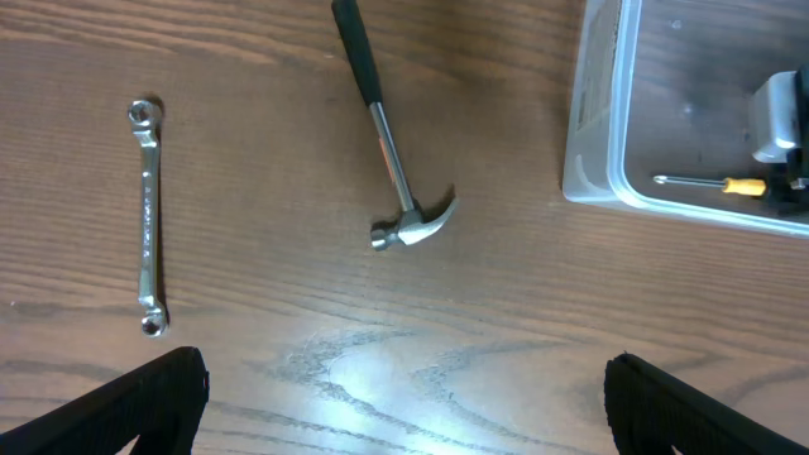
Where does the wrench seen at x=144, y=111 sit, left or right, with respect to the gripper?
left
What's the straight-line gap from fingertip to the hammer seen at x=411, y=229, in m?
0.191 meters
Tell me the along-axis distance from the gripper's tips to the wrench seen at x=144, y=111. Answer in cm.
22.8 centimeters
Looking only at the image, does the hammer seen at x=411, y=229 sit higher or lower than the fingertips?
higher
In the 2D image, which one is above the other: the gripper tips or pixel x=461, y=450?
the gripper tips
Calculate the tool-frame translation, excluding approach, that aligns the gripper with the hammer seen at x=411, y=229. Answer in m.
right 0.003 meters, then down 0.054 meters
